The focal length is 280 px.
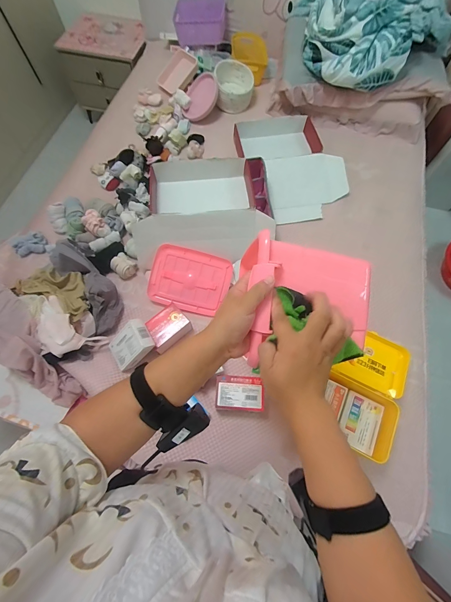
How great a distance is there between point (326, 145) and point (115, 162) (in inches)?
37.42

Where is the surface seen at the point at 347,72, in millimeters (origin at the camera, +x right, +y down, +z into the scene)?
(501, -938, 1151)

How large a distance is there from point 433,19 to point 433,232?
104.5 cm

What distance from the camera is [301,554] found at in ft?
1.220

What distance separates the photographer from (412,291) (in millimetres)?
1019

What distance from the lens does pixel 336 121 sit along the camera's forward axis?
138.8 centimetres

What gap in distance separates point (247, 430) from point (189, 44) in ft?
6.247

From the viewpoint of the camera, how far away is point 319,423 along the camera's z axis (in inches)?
12.03

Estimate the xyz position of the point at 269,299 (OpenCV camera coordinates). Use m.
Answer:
(0.055, -0.002, 0.353)

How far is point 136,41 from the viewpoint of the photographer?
1.725 metres

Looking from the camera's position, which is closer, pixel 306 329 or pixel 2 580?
pixel 2 580

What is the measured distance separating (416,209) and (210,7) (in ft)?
4.693

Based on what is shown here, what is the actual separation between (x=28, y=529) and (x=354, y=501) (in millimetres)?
284

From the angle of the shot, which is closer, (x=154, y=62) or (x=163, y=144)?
(x=163, y=144)

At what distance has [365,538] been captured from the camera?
0.259 m

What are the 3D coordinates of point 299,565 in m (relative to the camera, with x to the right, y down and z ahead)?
(0.092, 0.329, 0.348)

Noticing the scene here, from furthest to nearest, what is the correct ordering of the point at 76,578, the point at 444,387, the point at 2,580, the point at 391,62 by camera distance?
the point at 444,387
the point at 391,62
the point at 76,578
the point at 2,580

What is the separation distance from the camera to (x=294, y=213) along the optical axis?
1136mm

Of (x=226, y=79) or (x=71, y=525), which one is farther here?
(x=226, y=79)

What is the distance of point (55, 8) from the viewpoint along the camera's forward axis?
6.256 feet

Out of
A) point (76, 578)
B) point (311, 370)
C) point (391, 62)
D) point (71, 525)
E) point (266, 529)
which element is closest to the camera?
point (76, 578)

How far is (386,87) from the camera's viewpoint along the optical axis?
1.238 meters

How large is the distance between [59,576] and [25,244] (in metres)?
1.093
